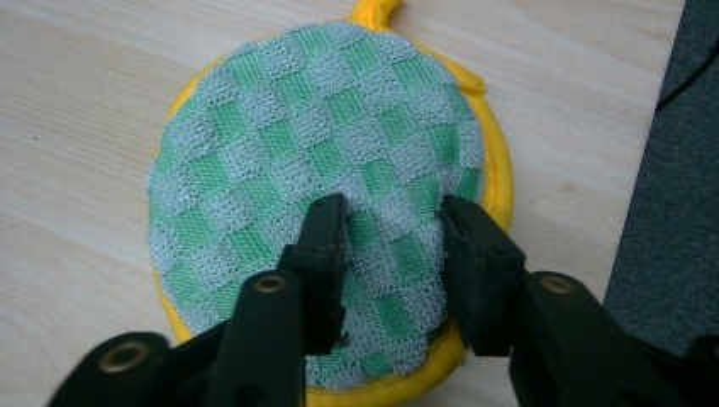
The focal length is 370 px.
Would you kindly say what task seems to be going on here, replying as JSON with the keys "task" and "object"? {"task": "gripping or picking up an item from a table", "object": "round fabric pad with yellow edging"}
What's the distance to the round green-and-yellow scrubber at (304, 165) from the camera position? Report lengths in centimeters. Just the number. 10.4
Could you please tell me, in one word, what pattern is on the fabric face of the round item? Checkered
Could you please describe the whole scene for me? A round fabric pad with green and grey squares and a yellow border lies on a light wood-look tabletop. Two black gripper fingers reach over it from the bottom of the view. Dark carpet and part of a black cable can be seen beyond the table's edge on the right.
Please verify whether the lens is less than 9.2 centimetres from the point at (66, 295). Nope
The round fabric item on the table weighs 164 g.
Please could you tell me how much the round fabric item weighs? The round fabric item weighs 164 g.
